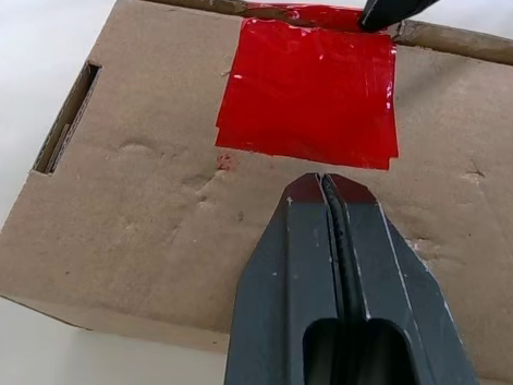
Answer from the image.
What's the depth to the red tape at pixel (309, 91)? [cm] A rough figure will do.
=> 12
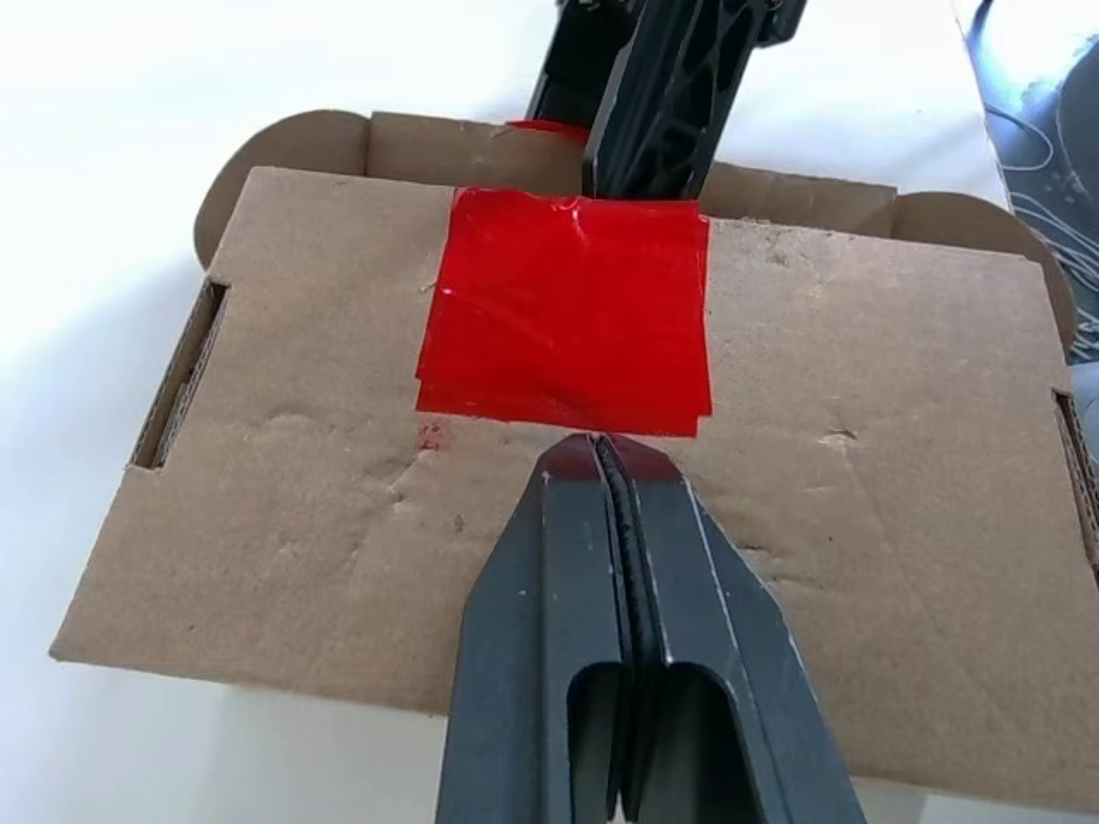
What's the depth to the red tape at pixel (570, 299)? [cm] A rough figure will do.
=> 12
